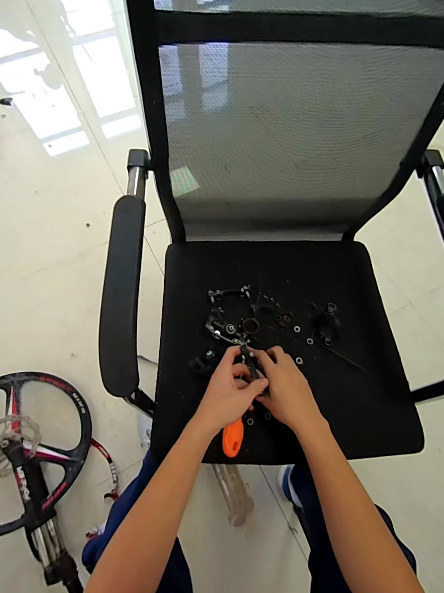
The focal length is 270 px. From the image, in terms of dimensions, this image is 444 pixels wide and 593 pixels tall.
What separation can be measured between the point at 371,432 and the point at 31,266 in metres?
1.276

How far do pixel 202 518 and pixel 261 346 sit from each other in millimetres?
593

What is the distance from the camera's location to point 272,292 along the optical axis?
1.887 ft

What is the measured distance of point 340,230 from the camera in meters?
0.661

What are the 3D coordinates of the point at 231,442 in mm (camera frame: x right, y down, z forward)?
(15, 233, 435)

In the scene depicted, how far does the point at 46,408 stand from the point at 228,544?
690 mm

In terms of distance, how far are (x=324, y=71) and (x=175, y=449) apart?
1.993 ft

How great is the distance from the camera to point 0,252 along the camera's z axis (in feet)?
3.665

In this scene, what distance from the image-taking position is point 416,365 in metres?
0.966

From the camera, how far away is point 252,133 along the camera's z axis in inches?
20.59

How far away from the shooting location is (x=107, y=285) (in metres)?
0.349

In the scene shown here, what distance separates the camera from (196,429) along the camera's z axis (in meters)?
0.369

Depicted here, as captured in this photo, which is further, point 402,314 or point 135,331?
point 402,314

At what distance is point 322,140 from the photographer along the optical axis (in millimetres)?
496

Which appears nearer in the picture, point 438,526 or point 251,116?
point 251,116

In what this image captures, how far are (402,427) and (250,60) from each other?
0.677 meters

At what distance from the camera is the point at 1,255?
43.79 inches

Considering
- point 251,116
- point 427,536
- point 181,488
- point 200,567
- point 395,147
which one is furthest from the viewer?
point 427,536

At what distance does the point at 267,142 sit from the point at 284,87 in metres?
0.087

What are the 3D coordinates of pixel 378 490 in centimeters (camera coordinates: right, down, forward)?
(49.5, 61.1, 85.8)

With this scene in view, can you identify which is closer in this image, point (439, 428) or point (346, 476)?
point (346, 476)

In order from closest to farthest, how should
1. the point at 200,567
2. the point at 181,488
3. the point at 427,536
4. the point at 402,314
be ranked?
the point at 181,488 < the point at 200,567 < the point at 427,536 < the point at 402,314

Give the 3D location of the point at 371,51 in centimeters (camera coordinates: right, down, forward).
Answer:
(21.5, -35.1, 39.0)
